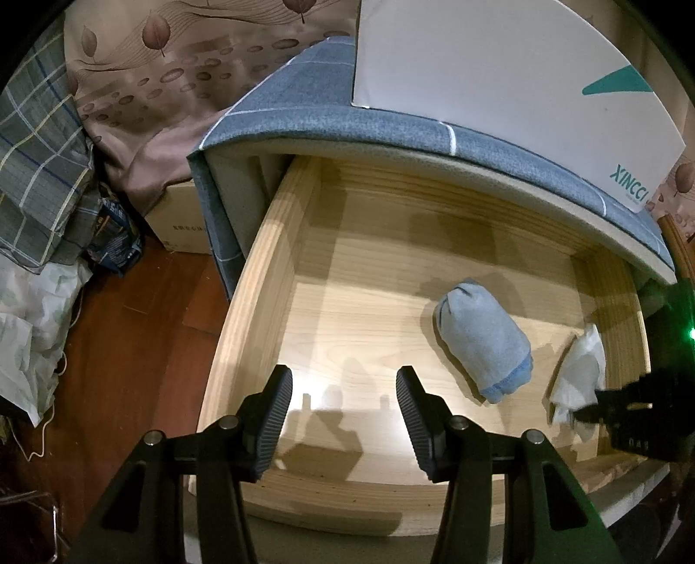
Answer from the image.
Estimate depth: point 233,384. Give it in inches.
4.7 in.
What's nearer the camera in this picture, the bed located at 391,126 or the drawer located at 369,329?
The bed.
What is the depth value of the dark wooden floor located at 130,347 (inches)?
19.6 in.
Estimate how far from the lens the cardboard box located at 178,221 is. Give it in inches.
18.9 in.
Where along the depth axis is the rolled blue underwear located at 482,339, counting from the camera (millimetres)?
169 mm.
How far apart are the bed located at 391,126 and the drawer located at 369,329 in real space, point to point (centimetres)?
14.7 cm.
